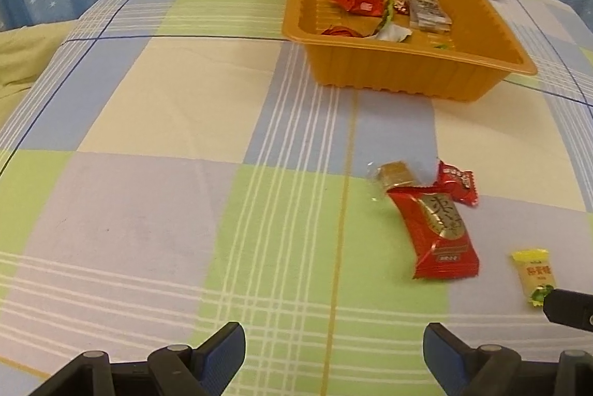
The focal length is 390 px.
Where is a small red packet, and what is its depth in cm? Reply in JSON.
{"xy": [443, 250], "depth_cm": 22.7}
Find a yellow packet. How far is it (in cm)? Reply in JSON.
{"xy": [535, 273], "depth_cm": 24.2}
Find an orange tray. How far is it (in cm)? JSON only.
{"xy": [412, 72], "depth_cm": 29.7}
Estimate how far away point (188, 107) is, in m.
0.30
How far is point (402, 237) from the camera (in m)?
0.26
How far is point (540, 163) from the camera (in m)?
0.32
